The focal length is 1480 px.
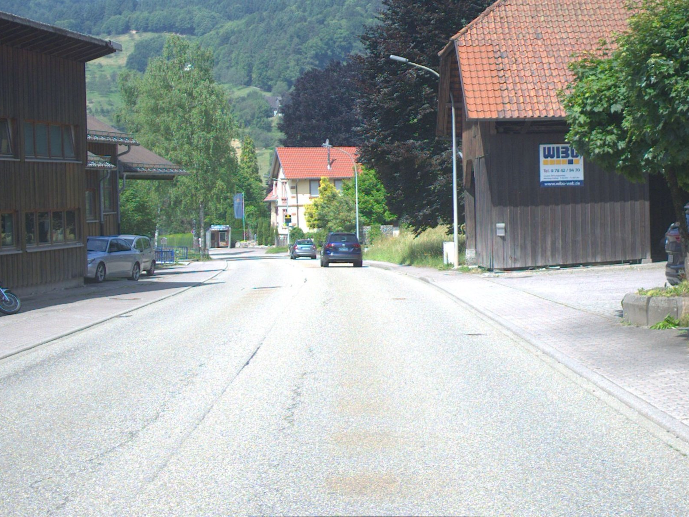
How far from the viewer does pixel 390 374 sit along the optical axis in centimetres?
1574

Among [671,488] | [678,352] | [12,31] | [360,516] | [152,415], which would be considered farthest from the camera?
[12,31]

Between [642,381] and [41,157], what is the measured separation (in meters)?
27.6

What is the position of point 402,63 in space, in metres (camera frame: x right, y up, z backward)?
(2.35, 7.86, -59.96)

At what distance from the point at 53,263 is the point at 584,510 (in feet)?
110

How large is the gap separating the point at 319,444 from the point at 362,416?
1.71 metres

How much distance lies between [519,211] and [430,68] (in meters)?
15.6

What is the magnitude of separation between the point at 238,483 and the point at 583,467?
2.27 metres

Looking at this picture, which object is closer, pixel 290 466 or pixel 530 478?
pixel 530 478

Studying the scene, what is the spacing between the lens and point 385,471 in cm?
941

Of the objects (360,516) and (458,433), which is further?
(458,433)

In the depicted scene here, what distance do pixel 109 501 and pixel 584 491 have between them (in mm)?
2766

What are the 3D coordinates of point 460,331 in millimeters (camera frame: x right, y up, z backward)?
(1762, -1101, -22275)

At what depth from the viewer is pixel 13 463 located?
1006cm

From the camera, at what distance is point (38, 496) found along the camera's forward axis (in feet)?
28.7

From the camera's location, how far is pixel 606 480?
909 centimetres

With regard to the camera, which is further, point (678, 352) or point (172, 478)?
point (678, 352)

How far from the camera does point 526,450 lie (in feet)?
34.0

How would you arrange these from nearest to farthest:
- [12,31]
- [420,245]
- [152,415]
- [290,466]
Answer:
[290,466] < [152,415] < [12,31] < [420,245]

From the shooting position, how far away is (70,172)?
1638 inches

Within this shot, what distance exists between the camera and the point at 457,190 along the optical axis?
5762 cm

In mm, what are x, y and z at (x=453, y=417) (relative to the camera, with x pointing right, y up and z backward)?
(895, -1301, -12124)

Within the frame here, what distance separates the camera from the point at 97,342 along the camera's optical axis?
2215 centimetres
